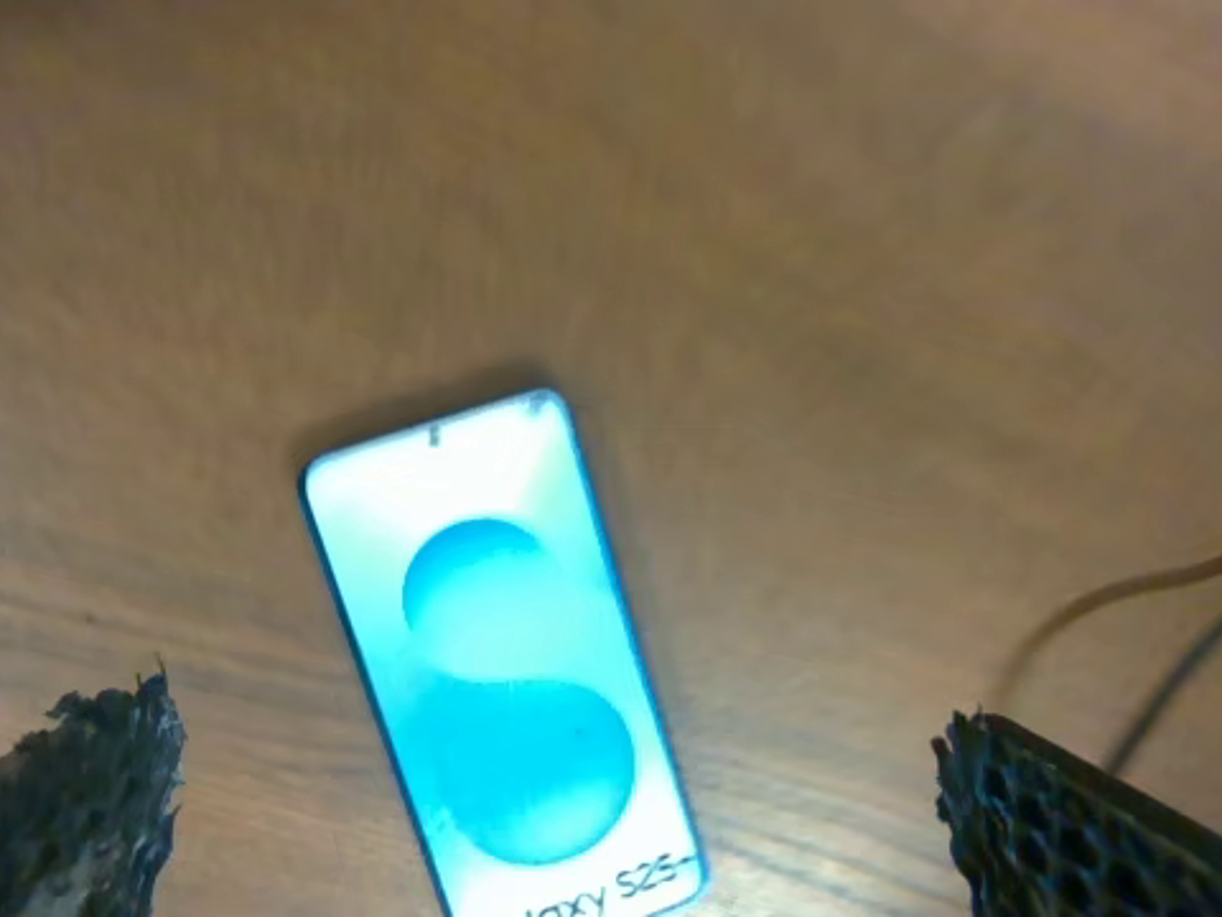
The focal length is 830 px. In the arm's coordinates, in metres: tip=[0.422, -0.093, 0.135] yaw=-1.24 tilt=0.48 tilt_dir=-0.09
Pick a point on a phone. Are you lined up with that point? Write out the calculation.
Phone: pixel (449, 508)
Going straight down, the gripper lands at: (469, 575)
Gap right in the picture ≈ -0.006 m
Gap up in the picture ≈ 0.018 m
Picture right, in the arm's axes = (cos(yaw), sin(yaw)) = (cos(-1.24), sin(-1.24)) = (0.325, -0.946)
Picture up, in the arm's axes = (-sin(yaw), cos(yaw)) = (0.946, 0.325)
Move = gap right · picture right + gap up · picture up = -0.006 · (0.325, -0.946) + 0.018 · (0.946, 0.325) = (0.015, 0.012) m
Goal = tip + move = (0.422, -0.093) + (0.015, 0.012) = (0.437, -0.081) m
Length of the move = √(0.015² + 0.012²) = 0.019 m
Lined up (within 0.02 m)? 0.019 < 0.02, so yes
